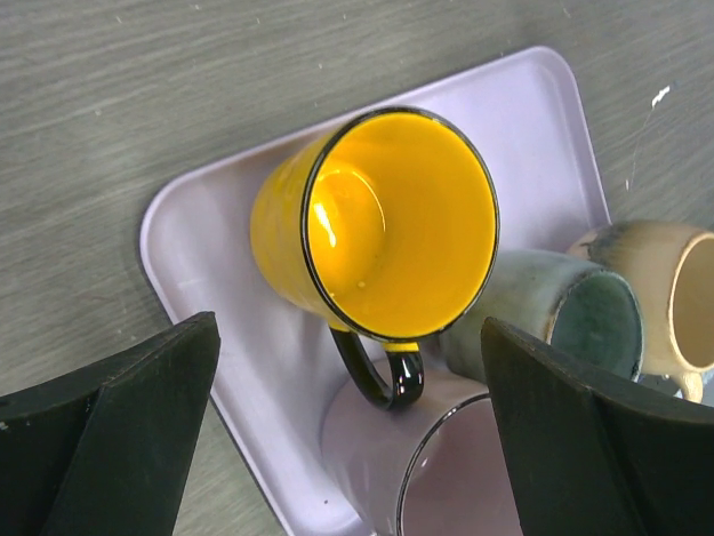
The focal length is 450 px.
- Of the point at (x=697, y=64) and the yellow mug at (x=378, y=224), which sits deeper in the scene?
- The point at (x=697, y=64) lies farther out.
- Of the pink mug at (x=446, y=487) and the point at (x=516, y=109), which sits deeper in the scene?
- The point at (x=516, y=109) lies farther out.
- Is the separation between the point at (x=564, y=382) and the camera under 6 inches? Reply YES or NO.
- YES
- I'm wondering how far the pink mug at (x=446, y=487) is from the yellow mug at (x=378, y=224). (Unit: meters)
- Just about 0.155 meters.
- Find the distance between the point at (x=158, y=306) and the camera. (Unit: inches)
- Estimated at 8.2 inches.
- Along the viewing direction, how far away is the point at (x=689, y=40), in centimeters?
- Roughly 40.8 centimeters from the viewpoint.
